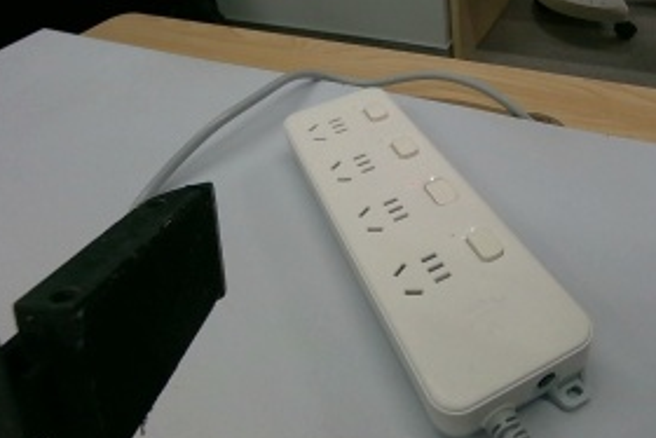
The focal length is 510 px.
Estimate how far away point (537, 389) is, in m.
0.193
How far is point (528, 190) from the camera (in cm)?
29.6
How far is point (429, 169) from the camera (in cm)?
27.3
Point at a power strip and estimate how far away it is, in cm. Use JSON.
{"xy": [486, 324], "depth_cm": 20.0}
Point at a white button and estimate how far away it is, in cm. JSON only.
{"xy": [483, 242], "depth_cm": 22.8}
